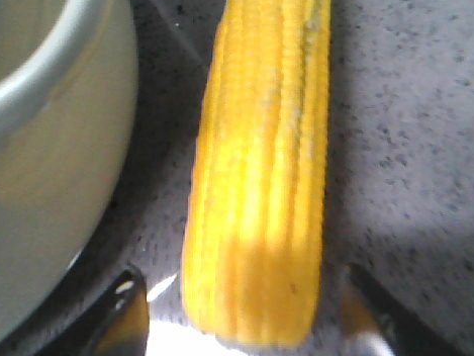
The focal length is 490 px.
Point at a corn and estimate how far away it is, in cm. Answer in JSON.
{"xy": [254, 228], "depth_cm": 15.8}
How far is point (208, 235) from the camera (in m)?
0.163
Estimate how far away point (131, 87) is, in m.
0.197
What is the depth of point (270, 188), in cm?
16.1
